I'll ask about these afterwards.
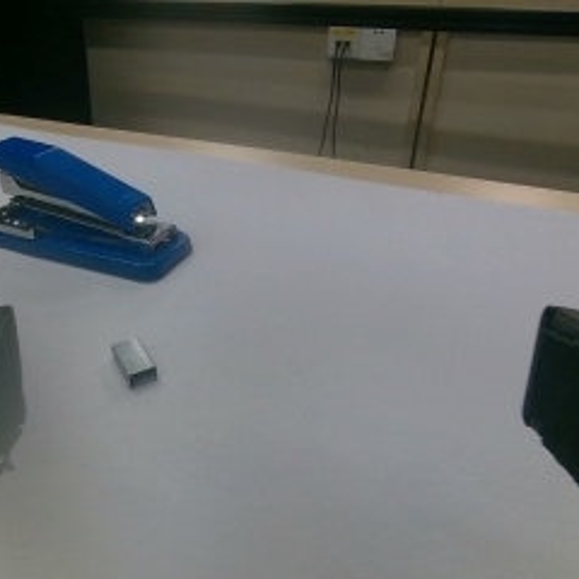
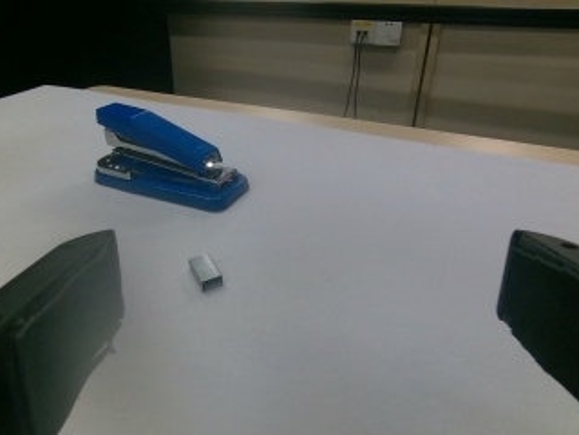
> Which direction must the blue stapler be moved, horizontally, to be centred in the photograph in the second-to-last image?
right
